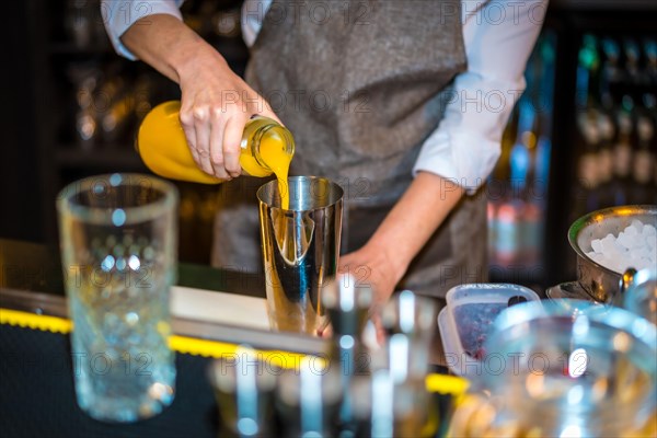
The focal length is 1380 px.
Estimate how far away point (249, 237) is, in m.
1.878
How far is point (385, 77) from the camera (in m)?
1.718
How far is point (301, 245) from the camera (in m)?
1.291
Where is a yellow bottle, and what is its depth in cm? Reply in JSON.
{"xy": [181, 161], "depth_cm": 158.2}
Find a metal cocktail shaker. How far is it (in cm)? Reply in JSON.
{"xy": [300, 250], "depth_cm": 129.2}
